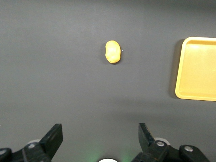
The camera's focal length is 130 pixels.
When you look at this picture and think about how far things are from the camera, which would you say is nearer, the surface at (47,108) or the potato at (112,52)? It's the potato at (112,52).
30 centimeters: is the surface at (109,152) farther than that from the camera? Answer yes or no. Yes
